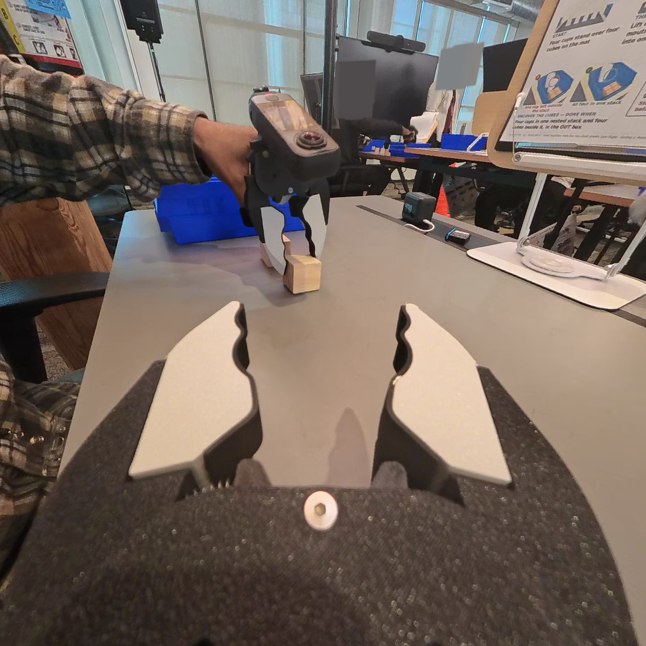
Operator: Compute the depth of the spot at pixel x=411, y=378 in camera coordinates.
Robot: Maybe 8.3 centimetres.
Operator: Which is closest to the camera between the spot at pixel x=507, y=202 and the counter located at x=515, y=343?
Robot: Should be the counter located at x=515, y=343.
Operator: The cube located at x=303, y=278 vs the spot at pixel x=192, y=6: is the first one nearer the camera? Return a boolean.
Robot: True
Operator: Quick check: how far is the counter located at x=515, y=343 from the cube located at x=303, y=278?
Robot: It's about 25.3 centimetres.
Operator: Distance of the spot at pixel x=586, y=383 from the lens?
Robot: Depth: 24.8 centimetres.
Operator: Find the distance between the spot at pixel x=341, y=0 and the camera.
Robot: 403.2 centimetres from the camera.
